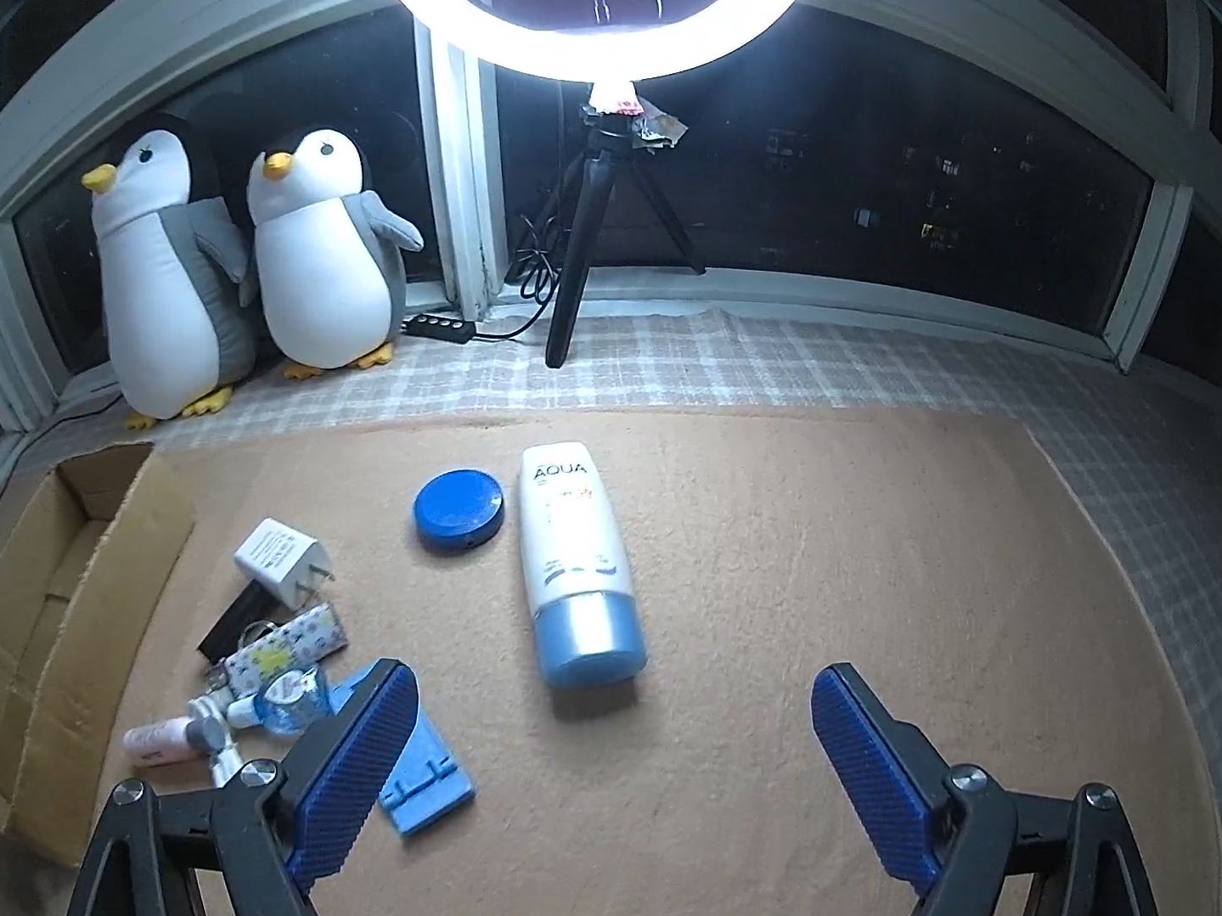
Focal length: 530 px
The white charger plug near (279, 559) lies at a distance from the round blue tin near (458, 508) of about 10.0 cm.
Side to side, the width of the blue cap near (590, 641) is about 4.3 cm.
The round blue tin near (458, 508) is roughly 4.9 cm across.
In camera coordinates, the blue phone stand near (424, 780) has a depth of 18.0 cm.
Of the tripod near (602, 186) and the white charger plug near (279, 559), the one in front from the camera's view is the white charger plug.
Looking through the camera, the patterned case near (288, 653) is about 20.6 cm away.
